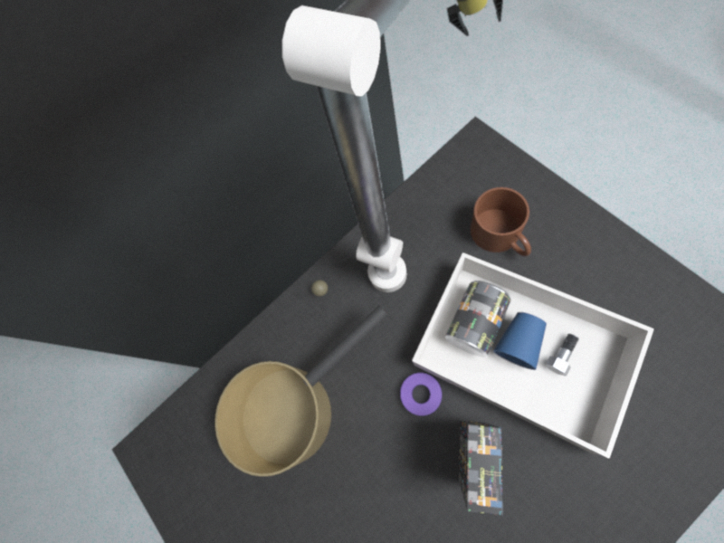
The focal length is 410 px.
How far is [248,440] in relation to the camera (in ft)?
2.408

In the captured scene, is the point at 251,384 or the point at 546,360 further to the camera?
the point at 251,384

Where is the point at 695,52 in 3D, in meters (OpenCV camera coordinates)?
(1.293, -0.851, 1.605)

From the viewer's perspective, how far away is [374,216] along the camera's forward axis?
52.5 cm

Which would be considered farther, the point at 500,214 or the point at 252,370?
the point at 500,214

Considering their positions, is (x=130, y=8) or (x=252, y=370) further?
(x=252, y=370)

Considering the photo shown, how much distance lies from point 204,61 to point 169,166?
0.205 metres

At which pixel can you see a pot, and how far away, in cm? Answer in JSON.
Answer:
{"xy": [281, 409], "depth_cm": 74.1}

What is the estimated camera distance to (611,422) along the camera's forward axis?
60.4 centimetres

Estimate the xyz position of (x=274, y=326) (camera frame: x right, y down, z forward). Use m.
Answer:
(-0.168, 0.105, 0.796)

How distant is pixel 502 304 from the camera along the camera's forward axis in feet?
2.203

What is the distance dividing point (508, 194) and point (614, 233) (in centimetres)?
20.8

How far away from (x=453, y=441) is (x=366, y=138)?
0.518 m

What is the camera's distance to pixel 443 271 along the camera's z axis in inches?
30.43

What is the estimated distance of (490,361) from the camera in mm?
708

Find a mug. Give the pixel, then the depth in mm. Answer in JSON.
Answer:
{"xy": [500, 218], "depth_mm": 782}

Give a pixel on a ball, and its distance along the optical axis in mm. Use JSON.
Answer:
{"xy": [319, 288], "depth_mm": 772}

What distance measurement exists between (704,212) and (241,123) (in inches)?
60.34

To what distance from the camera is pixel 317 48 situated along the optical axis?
0.300 m

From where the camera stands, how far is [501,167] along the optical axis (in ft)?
2.685
